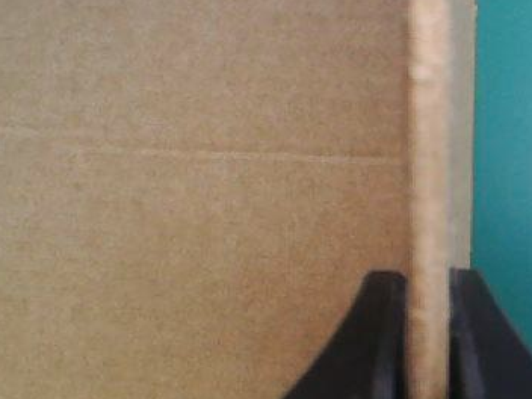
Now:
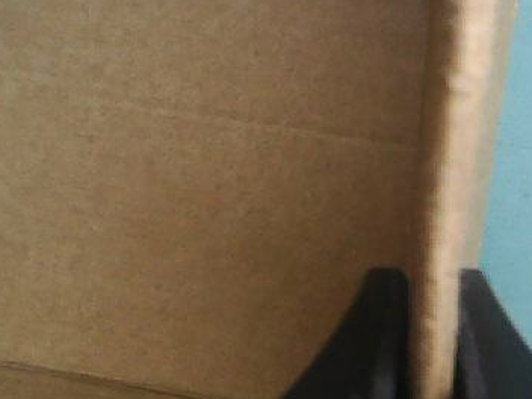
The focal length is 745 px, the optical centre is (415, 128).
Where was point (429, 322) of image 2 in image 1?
moved
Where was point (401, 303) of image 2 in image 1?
on the gripper
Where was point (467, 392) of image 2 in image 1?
on the gripper
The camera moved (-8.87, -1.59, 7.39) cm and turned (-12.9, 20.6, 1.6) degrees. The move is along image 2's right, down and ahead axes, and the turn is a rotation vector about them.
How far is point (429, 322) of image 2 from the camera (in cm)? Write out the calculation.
In image 1: it moved, so can't triangulate
Depth by eye ≈ 9.4 cm
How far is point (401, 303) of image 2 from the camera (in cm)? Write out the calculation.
In image 1: it moves with the camera, so can't triangulate
Depth by eye ≈ 10.4 cm
